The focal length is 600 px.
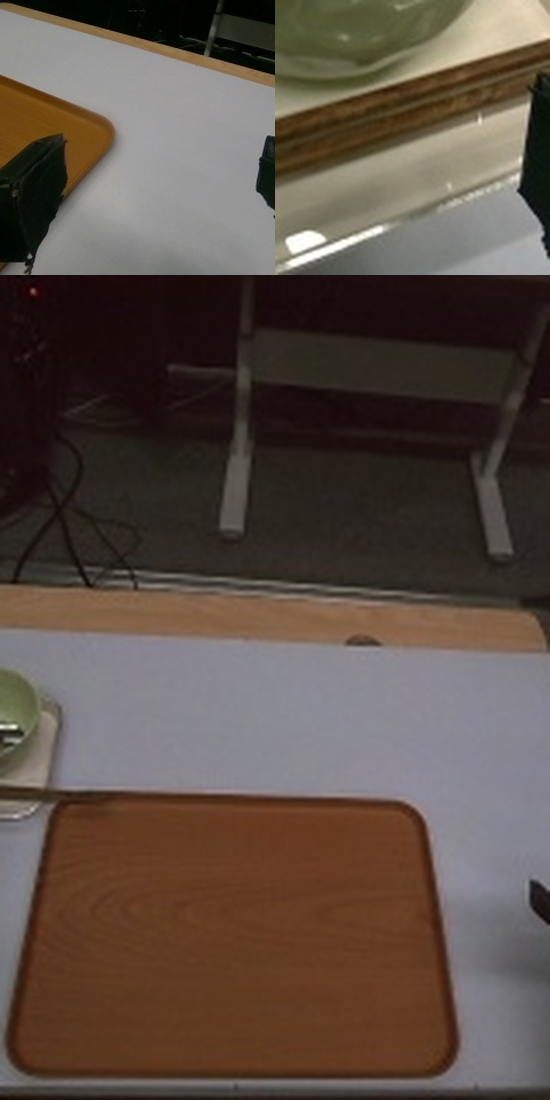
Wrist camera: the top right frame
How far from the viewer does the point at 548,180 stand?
0.095 m

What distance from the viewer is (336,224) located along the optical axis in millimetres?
158

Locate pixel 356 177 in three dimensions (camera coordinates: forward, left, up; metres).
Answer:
(0.165, 0.016, -0.011)

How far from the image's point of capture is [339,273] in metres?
0.153

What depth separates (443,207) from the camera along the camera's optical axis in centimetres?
14.8

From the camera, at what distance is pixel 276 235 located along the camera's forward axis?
0.156 metres

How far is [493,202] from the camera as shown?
16.6cm

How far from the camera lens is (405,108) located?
0.152 metres

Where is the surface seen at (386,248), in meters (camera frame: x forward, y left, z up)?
(0.157, 0.007, -0.029)

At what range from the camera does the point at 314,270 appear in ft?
0.500

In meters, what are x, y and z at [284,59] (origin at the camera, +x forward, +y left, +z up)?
(0.145, 0.032, 0.019)

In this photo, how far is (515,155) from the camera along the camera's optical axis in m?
0.173
